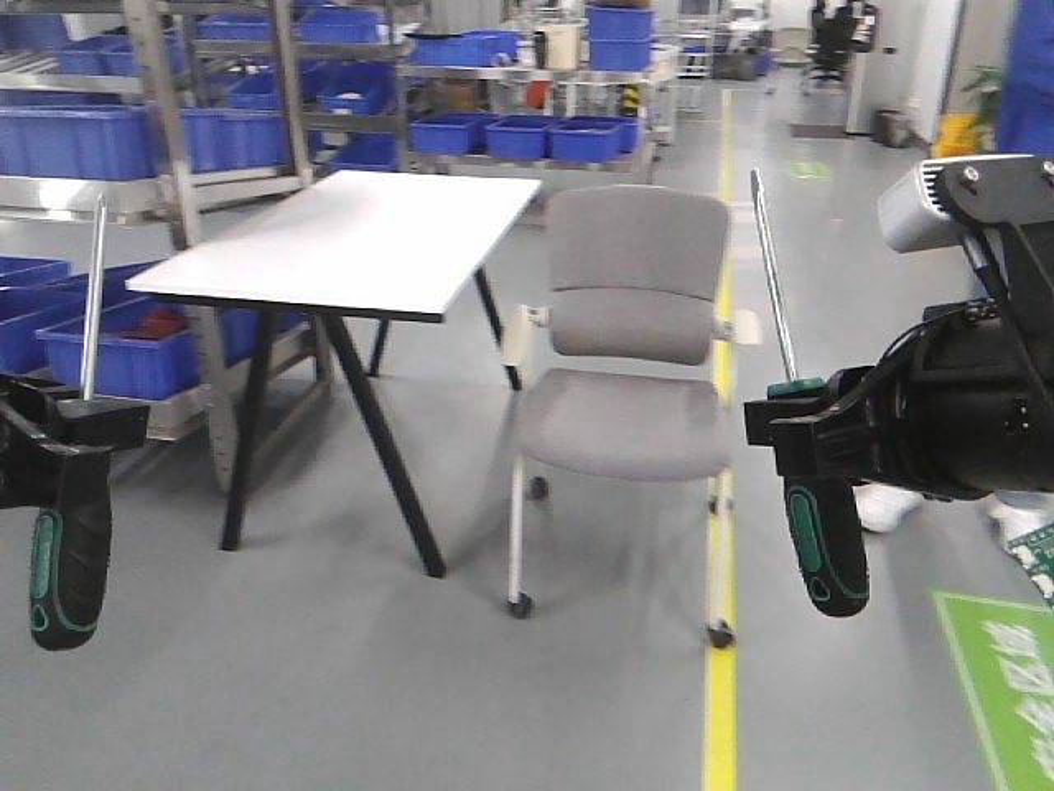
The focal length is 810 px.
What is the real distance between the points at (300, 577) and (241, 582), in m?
0.143
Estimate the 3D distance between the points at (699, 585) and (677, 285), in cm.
72.0
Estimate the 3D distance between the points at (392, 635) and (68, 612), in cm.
155.2
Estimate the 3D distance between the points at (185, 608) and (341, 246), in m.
0.951
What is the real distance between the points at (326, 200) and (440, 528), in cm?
99.6
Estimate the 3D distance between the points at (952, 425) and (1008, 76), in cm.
178.0
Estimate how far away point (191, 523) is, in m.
2.201
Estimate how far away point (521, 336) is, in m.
1.956
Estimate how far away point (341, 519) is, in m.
2.246
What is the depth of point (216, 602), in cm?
192.6
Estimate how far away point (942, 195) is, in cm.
25.9
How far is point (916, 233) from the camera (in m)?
0.265
